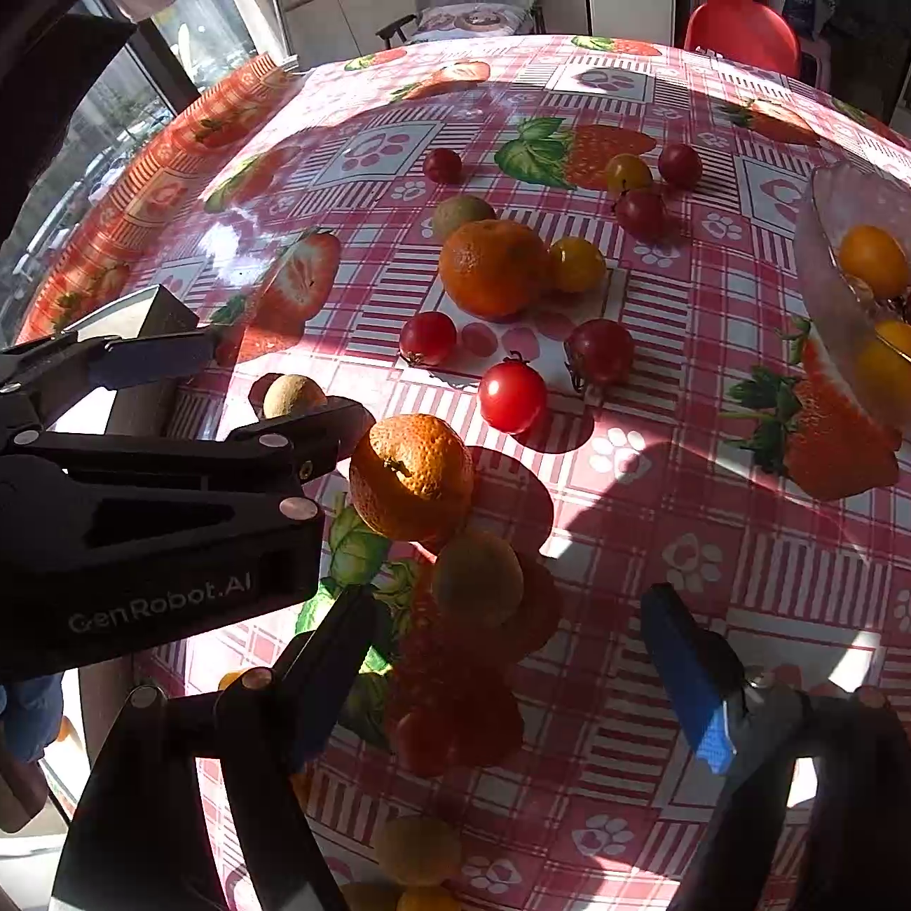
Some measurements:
Can you tell whether the red cherry tomato seen at <511, 390> is broader than 48 mm?
no
From the camera, how far is the small yellow tomato seen at <577, 261>?
138 mm
